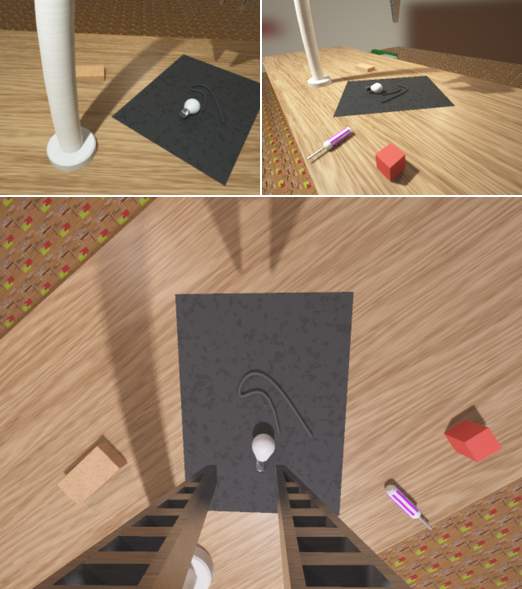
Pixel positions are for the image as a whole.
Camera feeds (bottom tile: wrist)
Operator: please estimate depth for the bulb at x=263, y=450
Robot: 30.9 cm.
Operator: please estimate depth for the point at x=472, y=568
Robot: 133.8 cm.
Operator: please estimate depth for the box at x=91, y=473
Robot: 34.6 cm.
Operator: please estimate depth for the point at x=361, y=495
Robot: 34.9 cm.
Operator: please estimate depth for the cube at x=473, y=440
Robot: 29.2 cm.
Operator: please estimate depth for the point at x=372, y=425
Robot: 33.2 cm.
